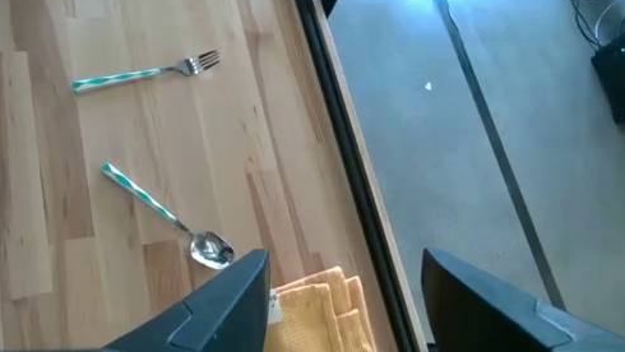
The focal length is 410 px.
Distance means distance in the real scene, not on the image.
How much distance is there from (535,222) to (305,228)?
1719 millimetres

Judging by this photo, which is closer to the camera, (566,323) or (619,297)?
(566,323)

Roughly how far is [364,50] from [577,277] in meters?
1.426

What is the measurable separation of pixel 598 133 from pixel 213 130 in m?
2.474

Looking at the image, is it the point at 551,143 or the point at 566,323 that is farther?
the point at 551,143

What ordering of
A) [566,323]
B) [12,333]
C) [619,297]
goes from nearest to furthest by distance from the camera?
[566,323] → [12,333] → [619,297]

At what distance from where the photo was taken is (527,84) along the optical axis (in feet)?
7.287

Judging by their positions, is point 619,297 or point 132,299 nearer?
point 132,299

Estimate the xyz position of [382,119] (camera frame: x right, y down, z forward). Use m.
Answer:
(0.295, -0.239, 1.775)

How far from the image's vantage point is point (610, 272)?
6.468ft

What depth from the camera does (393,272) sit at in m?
0.542

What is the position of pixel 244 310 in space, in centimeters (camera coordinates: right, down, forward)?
(-1.3, 2.5, 7.7)

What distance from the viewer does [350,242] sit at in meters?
0.548

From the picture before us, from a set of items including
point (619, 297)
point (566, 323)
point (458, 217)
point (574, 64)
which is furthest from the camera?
point (574, 64)

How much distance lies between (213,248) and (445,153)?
5.075 feet

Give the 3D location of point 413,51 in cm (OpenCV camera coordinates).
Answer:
(48.2, -58.9, 199.6)

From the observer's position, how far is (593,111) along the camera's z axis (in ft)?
7.735

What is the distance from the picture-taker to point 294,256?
515 mm

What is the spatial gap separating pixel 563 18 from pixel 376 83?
61.18 inches

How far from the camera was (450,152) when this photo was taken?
1.858m

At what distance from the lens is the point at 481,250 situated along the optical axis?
1729mm

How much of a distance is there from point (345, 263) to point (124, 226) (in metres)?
0.269

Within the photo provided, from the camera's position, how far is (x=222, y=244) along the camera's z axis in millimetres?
481
